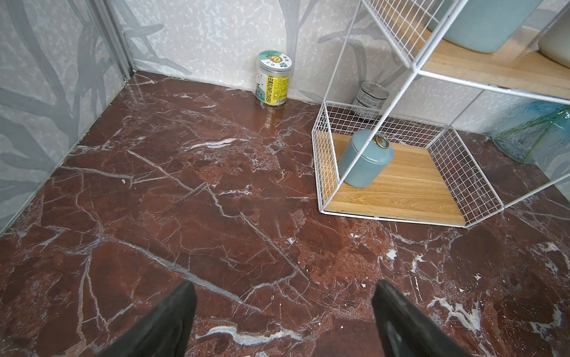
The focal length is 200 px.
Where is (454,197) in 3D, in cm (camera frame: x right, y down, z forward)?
(37.8, 4.1, 44.1)

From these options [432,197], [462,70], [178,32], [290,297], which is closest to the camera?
[462,70]

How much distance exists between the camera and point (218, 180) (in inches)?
13.87

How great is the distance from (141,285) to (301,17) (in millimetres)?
528

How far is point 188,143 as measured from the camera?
38.4cm

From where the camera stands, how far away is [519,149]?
1.904 feet

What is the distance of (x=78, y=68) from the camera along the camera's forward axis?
0.382 meters

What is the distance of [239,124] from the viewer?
0.439m

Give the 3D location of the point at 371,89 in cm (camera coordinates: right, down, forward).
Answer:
(22.6, -21.2, 51.5)

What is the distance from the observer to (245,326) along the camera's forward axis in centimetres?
24.6

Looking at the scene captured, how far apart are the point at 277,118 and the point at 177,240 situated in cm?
31.6

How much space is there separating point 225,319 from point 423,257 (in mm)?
332

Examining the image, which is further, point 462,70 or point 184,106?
point 184,106

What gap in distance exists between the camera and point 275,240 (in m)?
0.312

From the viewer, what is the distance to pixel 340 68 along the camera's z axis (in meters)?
0.511

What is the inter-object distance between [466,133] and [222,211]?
732mm

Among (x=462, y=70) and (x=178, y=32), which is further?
(x=178, y=32)
